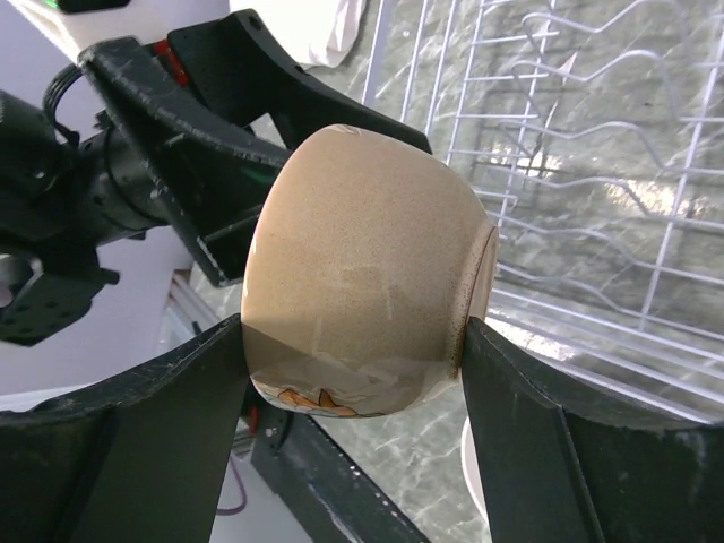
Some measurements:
closer to camera (the surface at x=356, y=399 vs the surface at x=343, y=121):
the surface at x=356, y=399
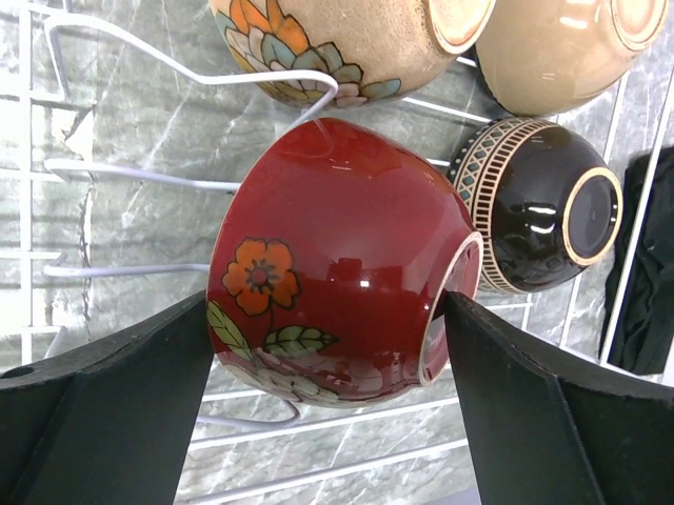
closer to camera (the surface at x=476, y=59 vs the surface at x=283, y=364):
the surface at x=283, y=364
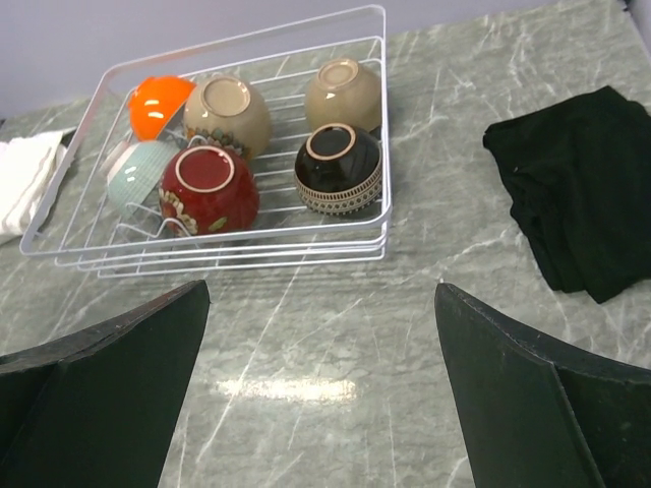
closer to camera (the surface at x=316, y=249 vs the surface at x=317, y=413):
the surface at x=317, y=413
